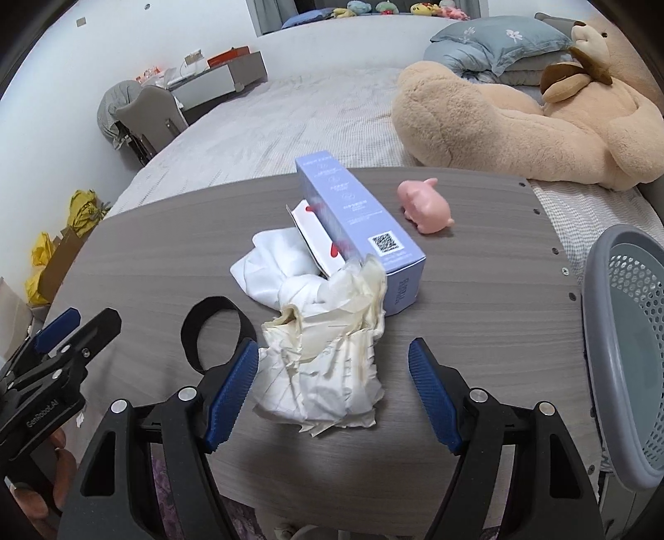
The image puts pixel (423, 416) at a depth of 120 millimetres.
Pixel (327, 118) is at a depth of 624 millimetres.
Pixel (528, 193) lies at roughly 201 millimetres from the camera.
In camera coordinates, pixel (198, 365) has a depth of 155 millimetres.
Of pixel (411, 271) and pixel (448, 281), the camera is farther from pixel (448, 281).
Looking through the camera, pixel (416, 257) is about 128 millimetres away.
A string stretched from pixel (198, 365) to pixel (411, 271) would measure 152 millimetres.
